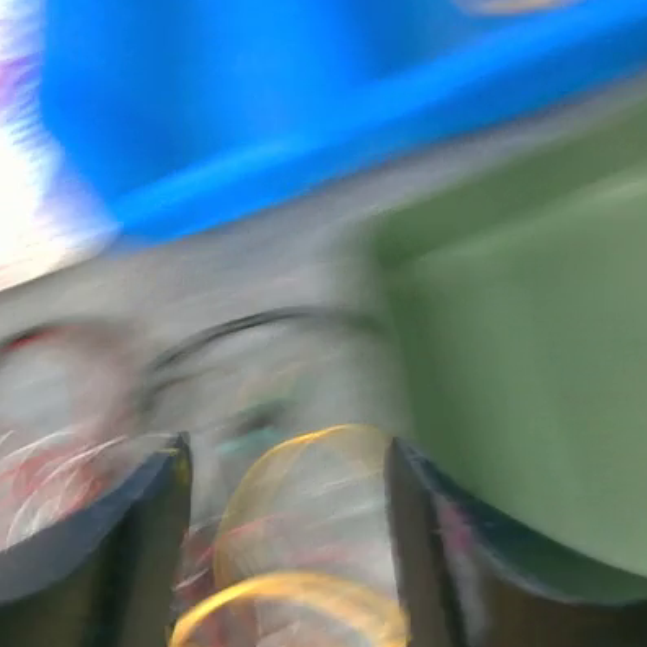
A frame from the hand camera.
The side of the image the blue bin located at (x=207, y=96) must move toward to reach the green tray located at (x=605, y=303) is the right.
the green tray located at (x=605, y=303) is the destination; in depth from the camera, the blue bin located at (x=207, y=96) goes closer
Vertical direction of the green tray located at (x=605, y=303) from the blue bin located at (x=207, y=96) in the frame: down
